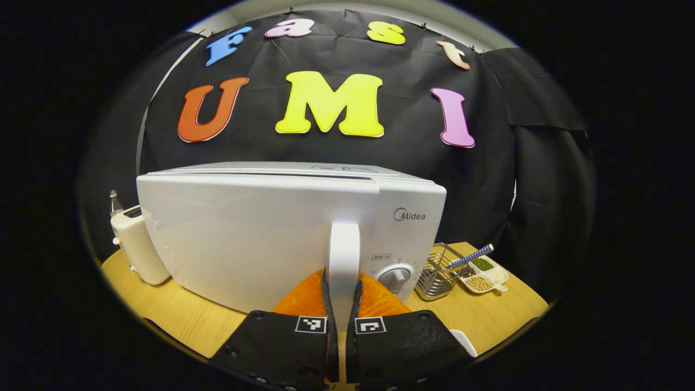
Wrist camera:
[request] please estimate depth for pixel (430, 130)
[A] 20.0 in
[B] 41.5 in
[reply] [A]
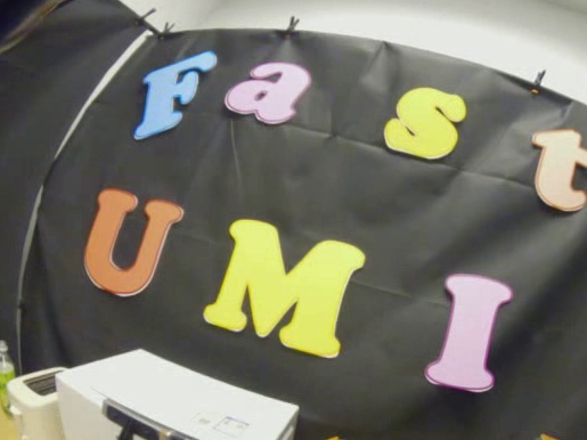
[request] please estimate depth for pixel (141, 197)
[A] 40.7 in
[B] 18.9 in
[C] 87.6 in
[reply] [A]
